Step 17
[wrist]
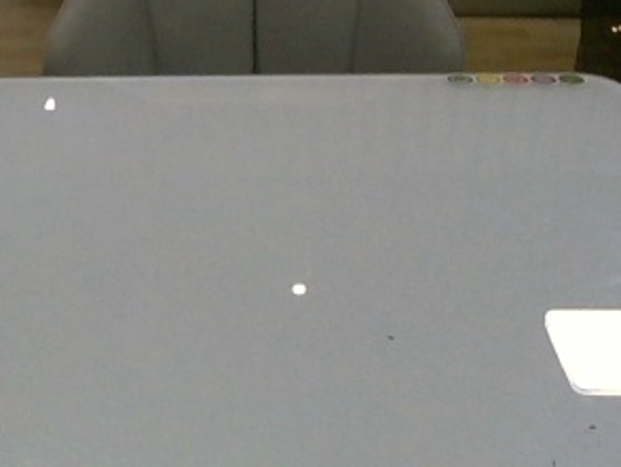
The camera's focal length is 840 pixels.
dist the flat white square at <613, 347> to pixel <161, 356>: 27cm
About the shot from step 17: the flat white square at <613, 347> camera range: 53cm
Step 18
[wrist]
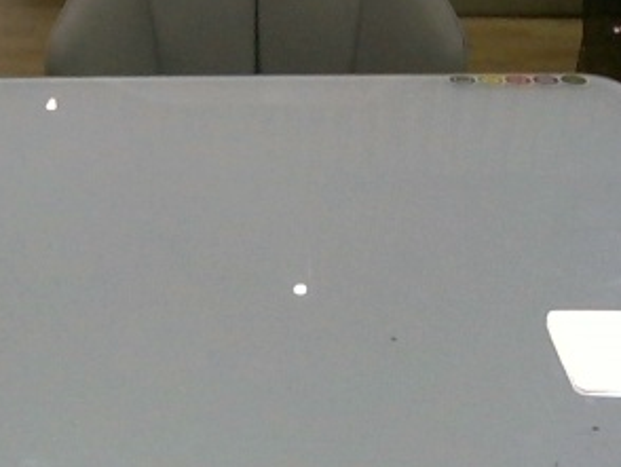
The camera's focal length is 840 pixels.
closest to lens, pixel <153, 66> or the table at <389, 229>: the table at <389, 229>
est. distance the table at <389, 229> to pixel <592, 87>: 36cm
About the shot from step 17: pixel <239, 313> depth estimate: 54cm
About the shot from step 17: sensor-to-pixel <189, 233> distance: 62cm
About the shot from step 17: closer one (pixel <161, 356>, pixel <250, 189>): pixel <161, 356>
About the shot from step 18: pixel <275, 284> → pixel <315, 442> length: 15cm
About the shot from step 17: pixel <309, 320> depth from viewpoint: 54cm
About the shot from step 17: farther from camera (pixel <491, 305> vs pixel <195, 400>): pixel <491, 305>
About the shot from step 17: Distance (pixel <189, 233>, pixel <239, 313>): 10cm
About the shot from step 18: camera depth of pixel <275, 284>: 57cm
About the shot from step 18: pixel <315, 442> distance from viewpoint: 45cm
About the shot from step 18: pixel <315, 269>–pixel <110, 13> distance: 49cm
